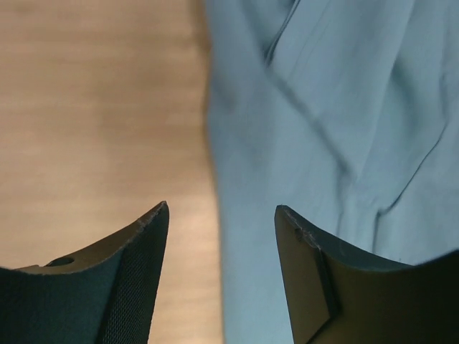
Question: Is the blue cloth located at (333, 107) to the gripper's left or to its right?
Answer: right

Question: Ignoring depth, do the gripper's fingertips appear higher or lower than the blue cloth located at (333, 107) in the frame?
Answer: lower

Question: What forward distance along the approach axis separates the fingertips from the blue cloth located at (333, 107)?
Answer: about 3.9 inches

